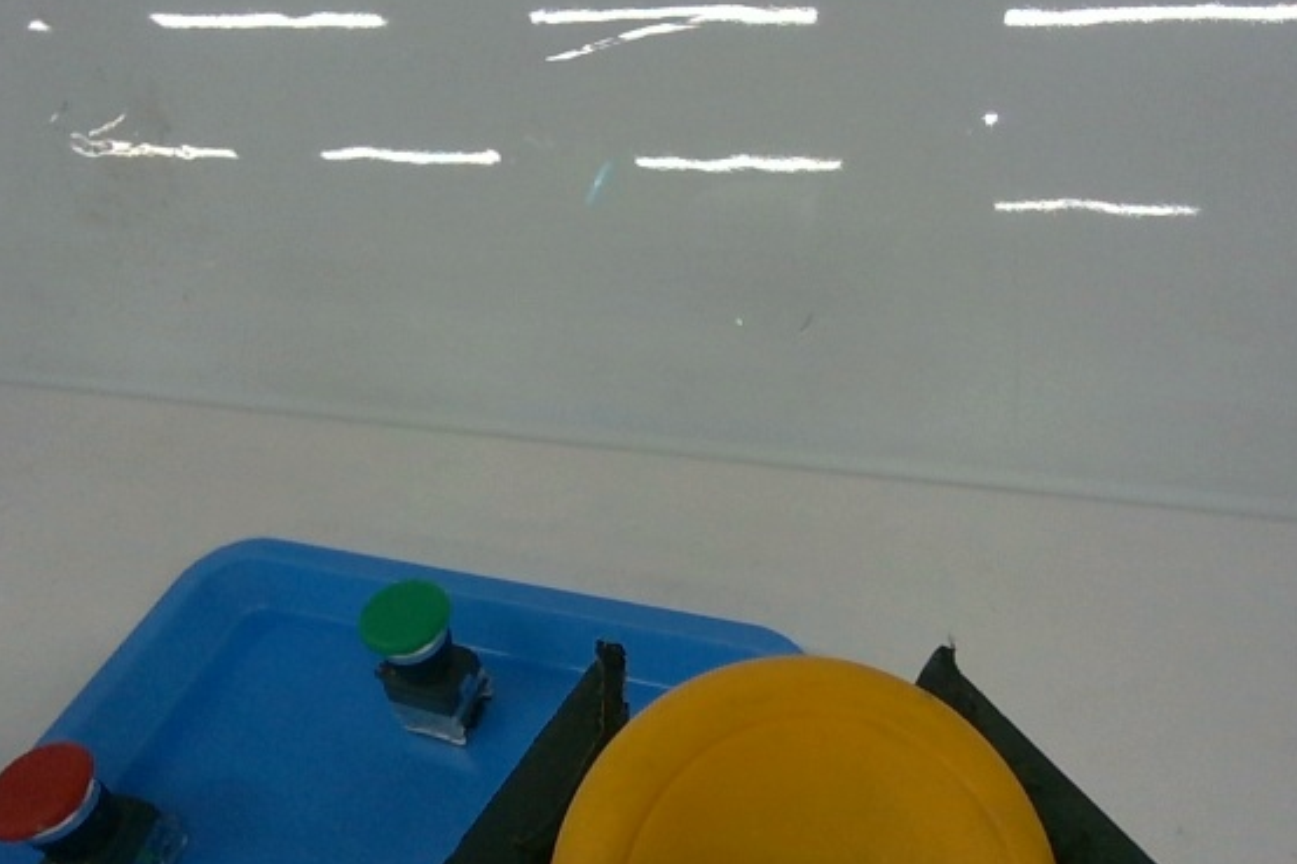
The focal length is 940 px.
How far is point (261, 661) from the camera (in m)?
0.469
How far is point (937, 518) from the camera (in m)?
0.502
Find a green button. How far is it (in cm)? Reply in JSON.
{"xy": [406, 614], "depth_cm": 38.2}
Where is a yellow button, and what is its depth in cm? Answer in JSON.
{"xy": [797, 841], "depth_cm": 6.7}
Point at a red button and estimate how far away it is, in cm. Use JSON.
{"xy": [38, 794], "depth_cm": 34.1}
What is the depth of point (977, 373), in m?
0.510
